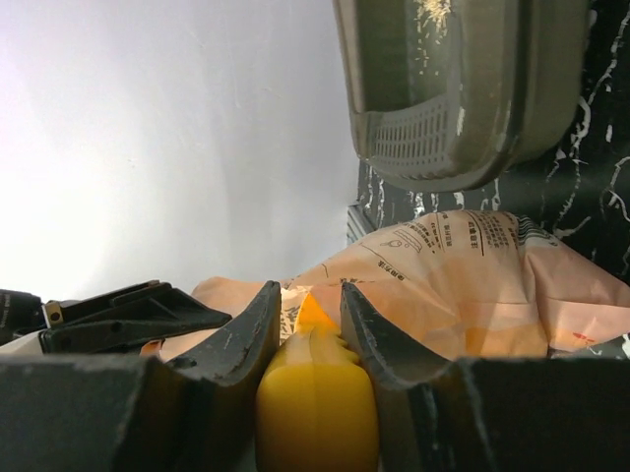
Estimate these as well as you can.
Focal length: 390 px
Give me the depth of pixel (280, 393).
7.1 cm
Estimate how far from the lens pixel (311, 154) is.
74.8 cm
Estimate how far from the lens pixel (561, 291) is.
23.5 cm
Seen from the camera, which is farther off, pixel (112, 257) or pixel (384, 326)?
pixel (112, 257)
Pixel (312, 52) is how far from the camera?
64.4 cm
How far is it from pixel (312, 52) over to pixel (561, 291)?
56.0 cm
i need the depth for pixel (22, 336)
28.1 cm
